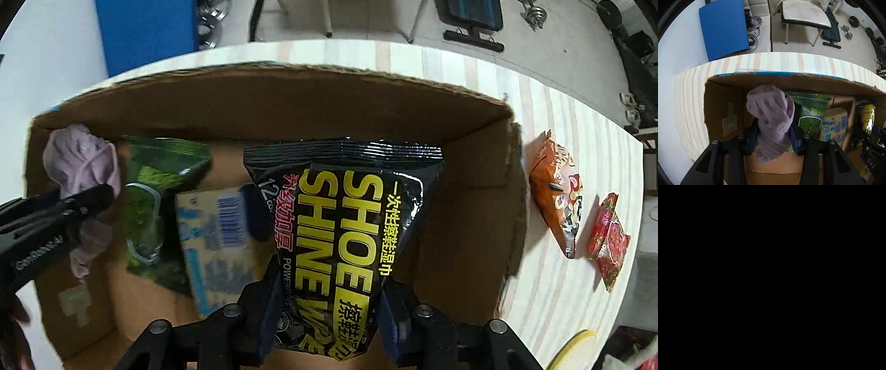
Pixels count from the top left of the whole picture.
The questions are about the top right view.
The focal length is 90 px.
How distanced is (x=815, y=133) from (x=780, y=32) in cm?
104.5

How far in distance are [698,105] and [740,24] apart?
523 millimetres

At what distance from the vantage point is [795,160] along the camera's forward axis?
16.0cm

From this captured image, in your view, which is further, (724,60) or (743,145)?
(724,60)

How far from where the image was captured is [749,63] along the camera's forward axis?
0.171 m

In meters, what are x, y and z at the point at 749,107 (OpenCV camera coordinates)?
(-0.026, 0.014, 0.102)

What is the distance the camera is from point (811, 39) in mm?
786

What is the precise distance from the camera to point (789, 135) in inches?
3.66

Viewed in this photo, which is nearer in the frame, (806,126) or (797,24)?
(806,126)

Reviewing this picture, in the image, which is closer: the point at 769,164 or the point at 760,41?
the point at 769,164

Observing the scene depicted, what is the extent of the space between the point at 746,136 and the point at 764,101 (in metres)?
0.042

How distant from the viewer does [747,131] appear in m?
0.085

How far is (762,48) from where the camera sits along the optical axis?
1.443 feet

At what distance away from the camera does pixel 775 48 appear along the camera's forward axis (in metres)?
0.820

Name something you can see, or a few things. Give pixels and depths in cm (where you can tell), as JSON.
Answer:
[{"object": "green pack", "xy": [809, 112]}, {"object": "striped table", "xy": [772, 62], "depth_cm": 16.5}, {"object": "chair", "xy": [805, 15]}, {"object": "open cardboard box", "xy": [726, 91]}, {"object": "lilac fleece cloth", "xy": [770, 113], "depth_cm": 9.2}, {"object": "light blue pack", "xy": [834, 125], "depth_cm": 11.5}]

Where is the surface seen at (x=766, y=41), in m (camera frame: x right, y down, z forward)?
(-0.026, -0.326, 0.447)

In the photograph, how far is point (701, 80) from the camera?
196mm

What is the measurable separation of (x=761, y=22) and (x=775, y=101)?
0.703 m
